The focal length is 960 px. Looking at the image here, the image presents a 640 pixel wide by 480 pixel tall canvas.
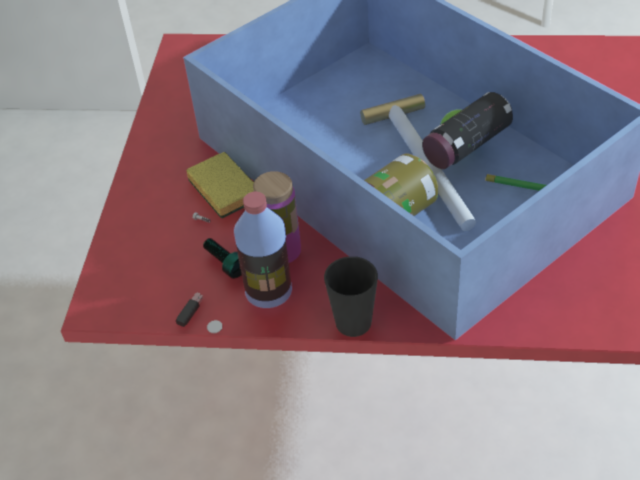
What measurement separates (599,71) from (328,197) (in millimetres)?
626

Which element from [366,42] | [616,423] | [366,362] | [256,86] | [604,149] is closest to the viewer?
[604,149]

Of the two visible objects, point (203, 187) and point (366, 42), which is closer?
point (203, 187)

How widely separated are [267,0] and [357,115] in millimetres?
1737

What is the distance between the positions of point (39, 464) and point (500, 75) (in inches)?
50.90

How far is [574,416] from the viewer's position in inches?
82.07

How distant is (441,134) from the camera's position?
57.37 inches

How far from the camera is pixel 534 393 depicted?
2131mm

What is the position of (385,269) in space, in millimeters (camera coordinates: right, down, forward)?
(94, 42, 1370)

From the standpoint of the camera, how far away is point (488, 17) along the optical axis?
3.120 metres

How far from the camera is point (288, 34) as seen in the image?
5.387 feet

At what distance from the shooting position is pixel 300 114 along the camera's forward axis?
1.668 metres

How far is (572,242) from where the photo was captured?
1418mm

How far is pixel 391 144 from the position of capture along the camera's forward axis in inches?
62.99

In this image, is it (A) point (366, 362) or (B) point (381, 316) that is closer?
(B) point (381, 316)

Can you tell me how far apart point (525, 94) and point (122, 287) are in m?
0.705

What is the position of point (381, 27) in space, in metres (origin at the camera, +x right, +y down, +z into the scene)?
(0.112, -0.388, 1.745)
